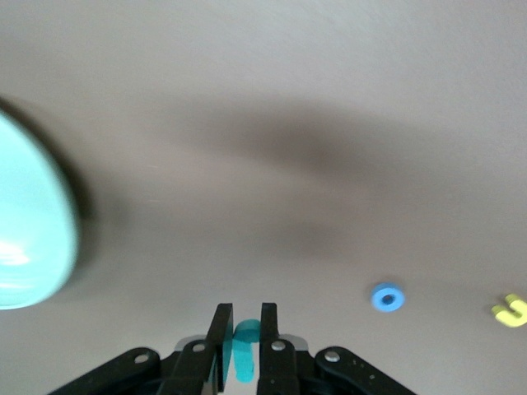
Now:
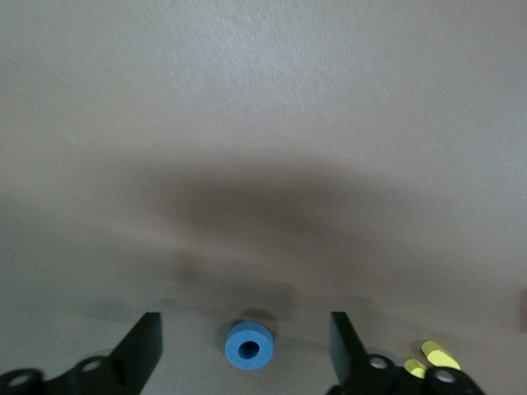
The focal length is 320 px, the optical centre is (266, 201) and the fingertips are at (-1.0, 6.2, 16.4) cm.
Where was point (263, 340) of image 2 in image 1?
[399, 294]
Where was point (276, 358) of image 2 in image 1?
[405, 304]
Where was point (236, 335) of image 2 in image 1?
[381, 291]
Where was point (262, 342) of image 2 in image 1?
[398, 295]
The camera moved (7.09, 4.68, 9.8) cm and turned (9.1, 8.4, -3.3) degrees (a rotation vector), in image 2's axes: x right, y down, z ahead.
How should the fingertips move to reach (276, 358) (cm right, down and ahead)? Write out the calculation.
Match in image 1: (405, 304)
Lens distortion: small
With the camera's turn undone = (405, 304) rotated by (-9.1, -8.4, 3.3) degrees = (352, 363)
Parallax in x = 352 - 276 = 76 px
Pixels from centre = 352 - 266 = 86 px
Depth = (focal length * move right - pixels from centre * move ahead) / parallax = (320 * 7.09 - 86 * 9.8) / 76 = (2268.8 - 842.8) / 76 = 1426 / 76 = 18.8 cm
Right of the camera = (x - centre x) * depth / focal length = (276 - 266) * 18.8 / 320 = 0.6 cm
Down from the camera = (y - centre y) * depth / focal length = (358 - 201) * 18.8 / 320 = 9.2 cm
Offset = (right, down, depth) - fingertips = (0.6, 9.2, 18.8) - (-1.0, 6.2, 16.4) = (1.6, 3.0, 2.4) cm
Would closing now pinch that exact spot? no
